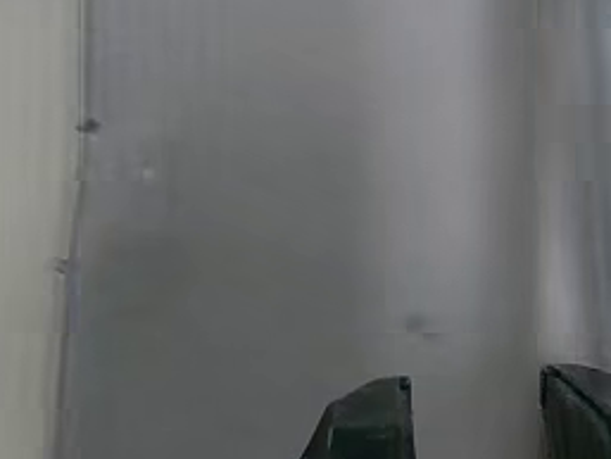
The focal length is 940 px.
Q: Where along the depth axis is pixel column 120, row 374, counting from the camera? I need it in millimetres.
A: 108
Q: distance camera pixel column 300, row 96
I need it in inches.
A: 4.6
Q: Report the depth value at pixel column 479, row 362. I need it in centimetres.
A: 11.2
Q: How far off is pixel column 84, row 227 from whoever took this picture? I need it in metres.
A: 0.112
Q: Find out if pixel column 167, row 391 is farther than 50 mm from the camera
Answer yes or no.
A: yes
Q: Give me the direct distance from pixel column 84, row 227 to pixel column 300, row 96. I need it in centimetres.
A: 3.1
